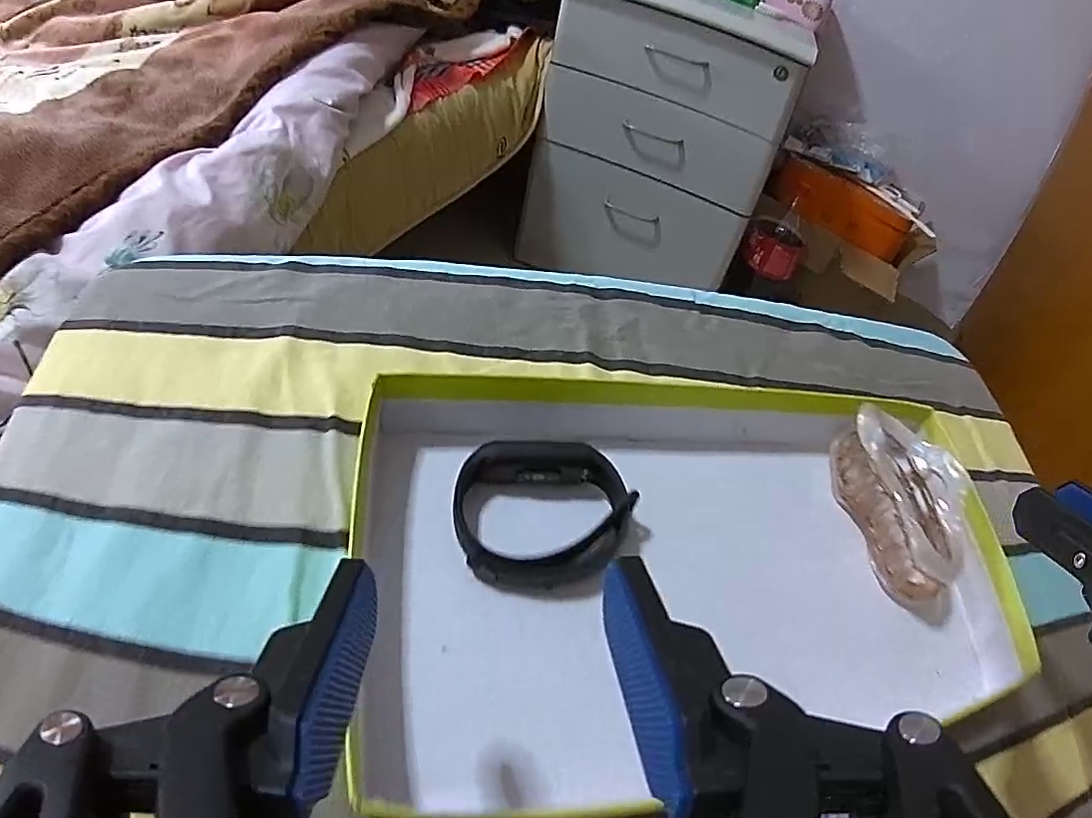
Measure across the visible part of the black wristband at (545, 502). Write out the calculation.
Physical span ≈ 5.3 cm
Edge pixels: (545, 441), (545, 588)
Span in the image = 588 − 441 = 147 px
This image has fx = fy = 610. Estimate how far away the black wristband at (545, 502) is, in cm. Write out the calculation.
Depth = focal length × physical span / span in the image = 610 × 5.3 / 147 = 22.0 cm
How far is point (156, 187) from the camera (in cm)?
41.9
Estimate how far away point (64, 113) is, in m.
0.526
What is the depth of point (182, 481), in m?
0.213
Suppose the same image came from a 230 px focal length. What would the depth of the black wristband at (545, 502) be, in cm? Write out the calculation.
Depth = focal length × physical span / span in the image = 230 × 5.3 / 147 = 8.3 cm
